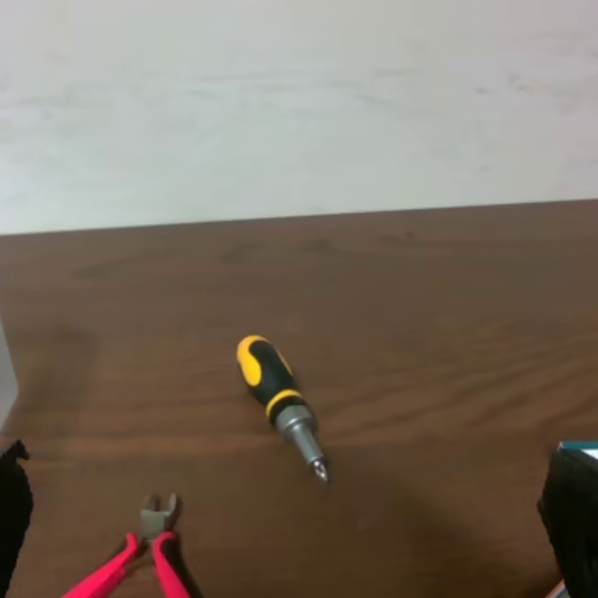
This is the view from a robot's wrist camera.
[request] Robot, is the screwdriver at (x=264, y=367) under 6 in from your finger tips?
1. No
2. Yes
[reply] 1.
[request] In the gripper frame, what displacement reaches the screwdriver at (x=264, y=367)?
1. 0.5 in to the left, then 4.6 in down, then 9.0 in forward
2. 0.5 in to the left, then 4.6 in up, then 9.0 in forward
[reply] 1.
